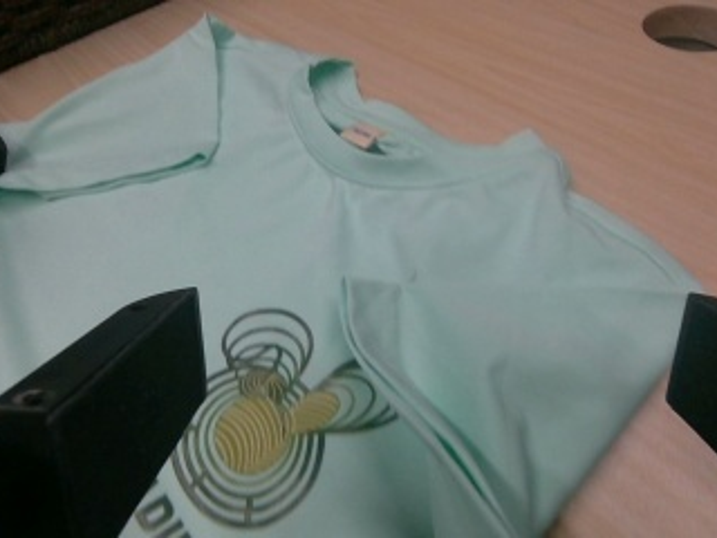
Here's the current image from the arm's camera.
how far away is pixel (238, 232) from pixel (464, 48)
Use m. 0.162 m
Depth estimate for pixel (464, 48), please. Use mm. 262 mm
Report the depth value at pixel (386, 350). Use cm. 15.7 cm
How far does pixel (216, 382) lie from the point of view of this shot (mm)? 161 mm
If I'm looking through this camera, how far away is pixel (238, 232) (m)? 0.200 m
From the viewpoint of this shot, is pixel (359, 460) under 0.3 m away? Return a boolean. True
